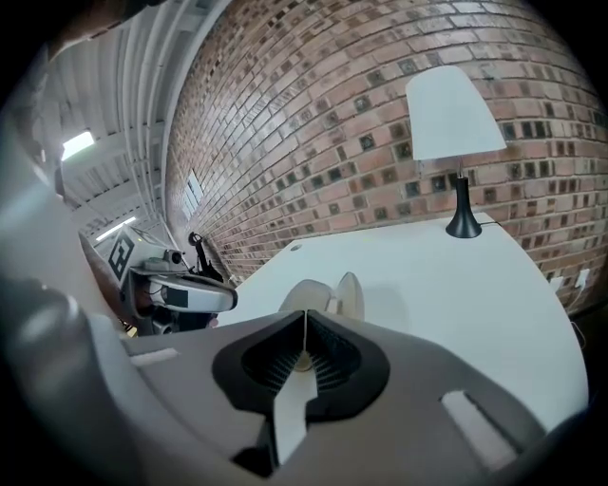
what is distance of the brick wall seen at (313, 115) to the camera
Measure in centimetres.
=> 40.9 cm.
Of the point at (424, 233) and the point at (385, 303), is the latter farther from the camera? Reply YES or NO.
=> NO.
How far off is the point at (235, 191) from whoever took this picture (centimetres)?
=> 86.1 cm.
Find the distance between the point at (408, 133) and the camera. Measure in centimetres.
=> 29.9 cm.
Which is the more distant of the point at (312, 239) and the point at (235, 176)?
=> The point at (235, 176).
